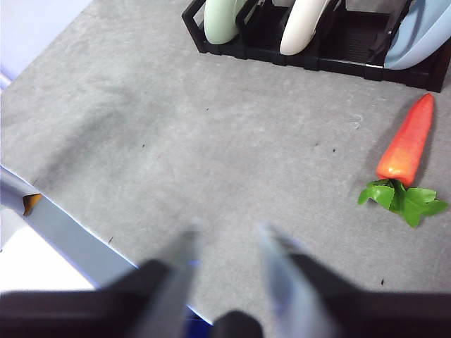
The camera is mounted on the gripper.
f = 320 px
In the gripper's forward direction, the gap from the tips to the carrot at column 406, row 148 measures 22 centimetres.
The left-right offset of the carrot at column 406, row 148 with respect to the end effector is 20 centimetres right.
